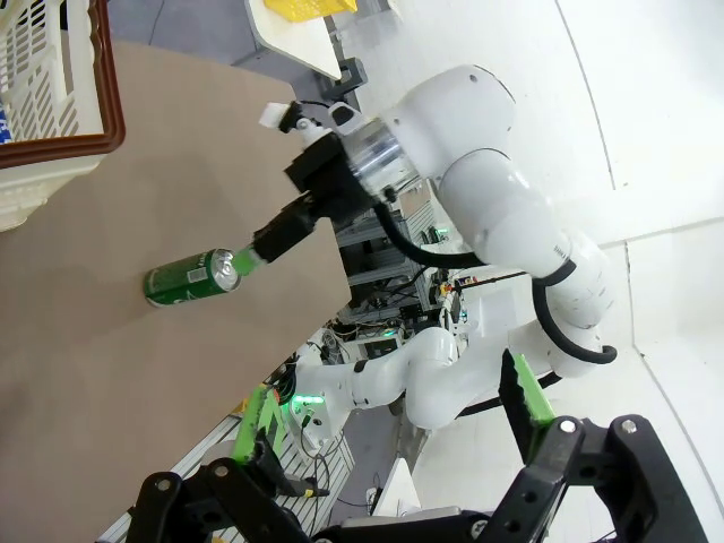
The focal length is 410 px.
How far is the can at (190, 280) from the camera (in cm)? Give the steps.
Actual size ≈ 5.0 cm
Edge pixels: (185, 258), (195, 299)
Size in pixels = sqrt((195 - 185)^2 + (299 - 258)^2) = 42 px
Distance from the camera = focal length * actual size / size in pixels = 410 * 5.0 / 42 = 48.8 cm
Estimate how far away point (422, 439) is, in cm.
428.2
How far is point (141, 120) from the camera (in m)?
0.507
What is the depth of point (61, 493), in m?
0.297
